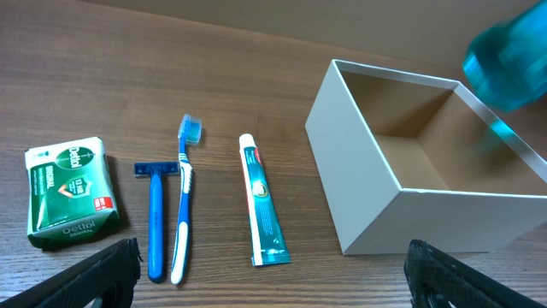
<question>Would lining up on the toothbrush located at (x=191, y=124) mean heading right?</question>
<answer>No.</answer>
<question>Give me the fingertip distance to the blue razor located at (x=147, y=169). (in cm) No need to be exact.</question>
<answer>Distance from the claw tips to the blue razor located at (x=147, y=169) is estimated at 21 cm.</answer>
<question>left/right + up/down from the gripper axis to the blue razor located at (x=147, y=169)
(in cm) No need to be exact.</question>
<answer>In the gripper's frame, pointing the fingers straight at the blue razor located at (x=147, y=169) calls for a shift of 12 cm left and 6 cm down.</answer>
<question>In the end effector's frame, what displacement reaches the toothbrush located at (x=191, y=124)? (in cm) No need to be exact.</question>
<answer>Using the gripper's own axes, the move from the fingertips to the toothbrush located at (x=191, y=124) is 10 cm left, 4 cm down and 23 cm forward.</answer>
